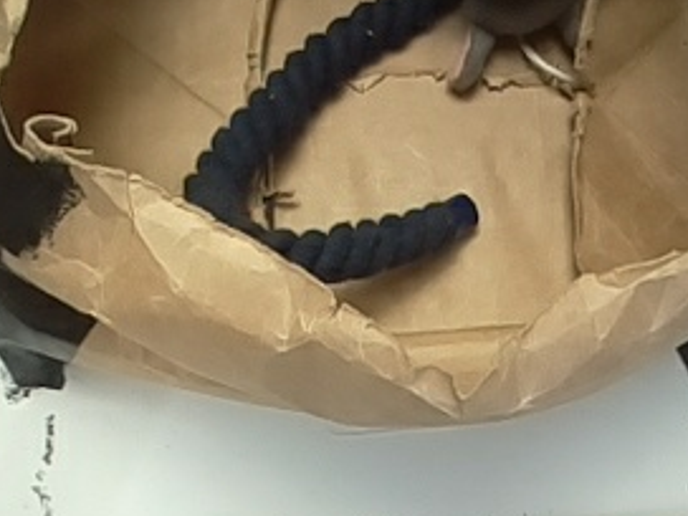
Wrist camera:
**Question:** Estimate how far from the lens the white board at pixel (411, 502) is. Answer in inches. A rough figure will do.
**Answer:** The camera is 11 in from the white board at pixel (411, 502).

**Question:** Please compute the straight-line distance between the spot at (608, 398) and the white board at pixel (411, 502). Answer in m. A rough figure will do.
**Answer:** roughly 0.08 m

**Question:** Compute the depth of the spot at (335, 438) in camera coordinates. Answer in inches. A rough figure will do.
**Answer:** 11 in.

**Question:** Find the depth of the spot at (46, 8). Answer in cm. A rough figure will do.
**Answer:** I'd say 31 cm.

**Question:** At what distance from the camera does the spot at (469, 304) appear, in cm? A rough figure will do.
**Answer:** Its depth is about 28 cm.

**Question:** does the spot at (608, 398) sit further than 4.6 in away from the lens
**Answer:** yes

